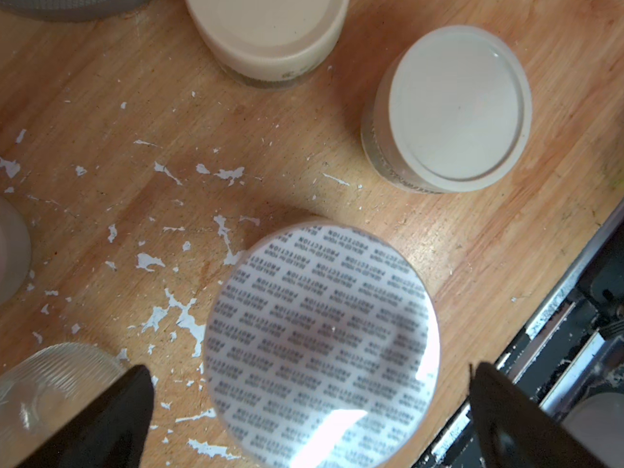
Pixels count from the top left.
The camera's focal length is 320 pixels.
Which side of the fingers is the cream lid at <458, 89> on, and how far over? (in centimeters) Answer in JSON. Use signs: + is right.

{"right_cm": 7.5}

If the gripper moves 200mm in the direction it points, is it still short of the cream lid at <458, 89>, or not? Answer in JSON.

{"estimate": false}

